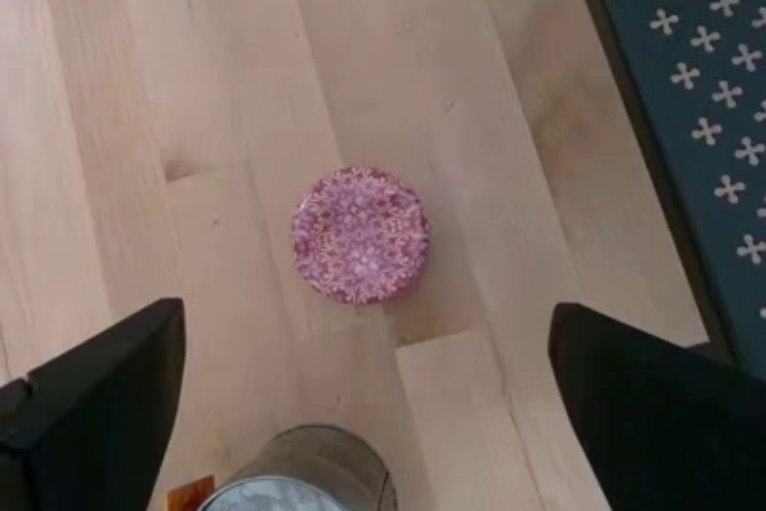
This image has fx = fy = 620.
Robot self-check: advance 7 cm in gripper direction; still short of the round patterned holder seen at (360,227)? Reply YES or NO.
YES.
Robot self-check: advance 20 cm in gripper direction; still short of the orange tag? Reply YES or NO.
NO.
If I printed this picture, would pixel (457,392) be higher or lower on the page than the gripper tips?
Lower.
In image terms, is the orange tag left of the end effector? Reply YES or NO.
YES.
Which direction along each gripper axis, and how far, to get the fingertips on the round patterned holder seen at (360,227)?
Right by 0.8 cm, down by 4.1 cm and forward by 16.0 cm.
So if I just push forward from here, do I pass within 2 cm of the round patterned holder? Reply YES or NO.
NO.
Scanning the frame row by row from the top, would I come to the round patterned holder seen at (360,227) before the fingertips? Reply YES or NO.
YES.
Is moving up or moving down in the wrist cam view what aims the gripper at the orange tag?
Down.
